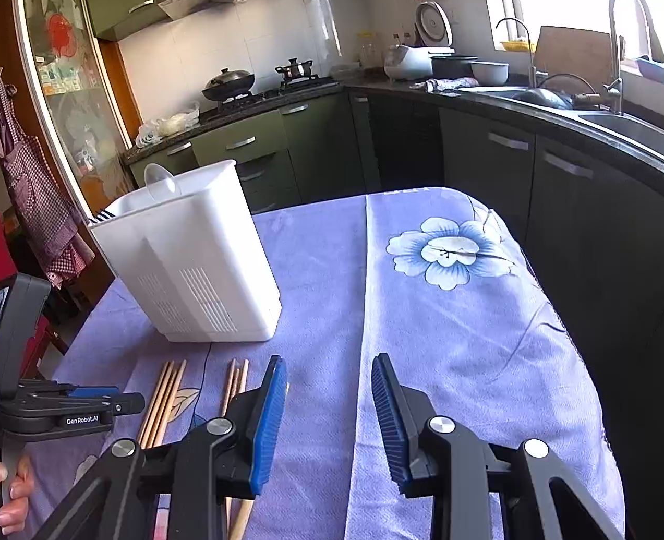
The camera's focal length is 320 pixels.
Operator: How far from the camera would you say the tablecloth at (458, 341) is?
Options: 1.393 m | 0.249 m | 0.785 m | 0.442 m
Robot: 0.249 m
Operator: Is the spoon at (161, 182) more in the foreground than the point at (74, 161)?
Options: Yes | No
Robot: Yes
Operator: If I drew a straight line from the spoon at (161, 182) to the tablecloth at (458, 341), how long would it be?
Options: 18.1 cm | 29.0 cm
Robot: 29.0 cm
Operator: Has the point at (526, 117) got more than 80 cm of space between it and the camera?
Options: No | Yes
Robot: No
